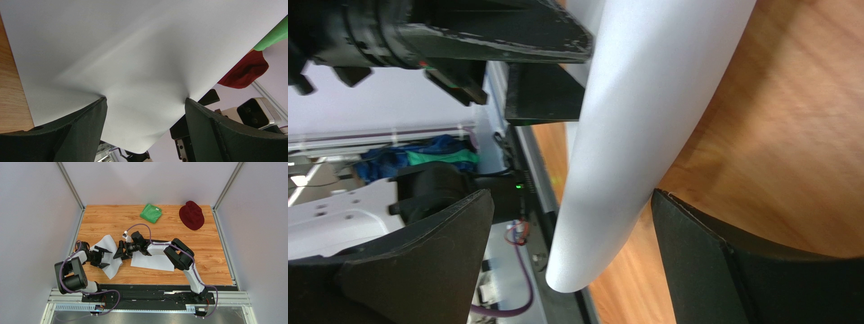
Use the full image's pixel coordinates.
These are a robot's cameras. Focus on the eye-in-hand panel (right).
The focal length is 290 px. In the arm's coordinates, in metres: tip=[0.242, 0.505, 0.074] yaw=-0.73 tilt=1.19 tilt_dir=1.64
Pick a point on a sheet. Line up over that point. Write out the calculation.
Sheet: at (626, 122)
Spot straight below the gripper: (570, 194)
Offset right in the picture ≈ 0.040 m
Offset up in the picture ≈ 0.038 m
Picture right, in the arm's axes = (cos(yaw), sin(yaw)) = (cos(-0.73), sin(-0.73)) = (0.745, -0.667)
Picture up, in the arm's axes = (-sin(yaw), cos(yaw)) = (0.667, 0.745)
Move = offset right * picture right + offset up * picture up = 0.040 * (0.745, -0.667) + 0.038 * (0.667, 0.745) = (0.055, 0.002) m
New position = tip + move = (0.242, 0.505) + (0.055, 0.002) = (0.297, 0.507) m
Distance to move = sqrt(0.055^2 + 0.002^2) = 0.055 m
Lined up before moving (within 0.02 m)? 0.055 >= 0.02, so no
